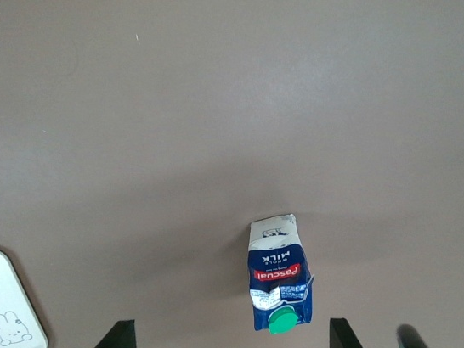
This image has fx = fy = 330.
In the real world, how wide is the green cap in millimetres? Leave out the unit.
34

Tell me the distance from the viewpoint to the green cap. In millimetres, please. Leave out the unit.
365

